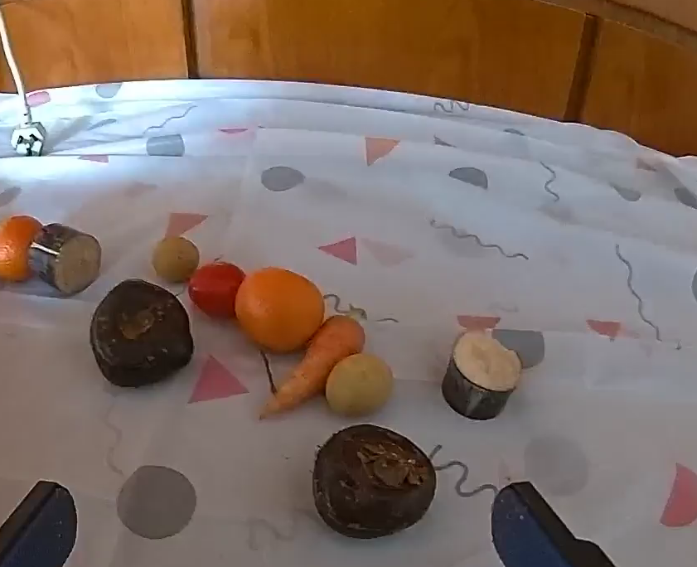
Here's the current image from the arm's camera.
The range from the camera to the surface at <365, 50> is 45.9 cm.
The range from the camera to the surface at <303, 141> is 37.2 cm.
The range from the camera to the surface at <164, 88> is 46.3 cm.
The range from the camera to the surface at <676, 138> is 47.2 cm.
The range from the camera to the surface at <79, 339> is 22.8 cm.
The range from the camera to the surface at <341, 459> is 17.0 cm.
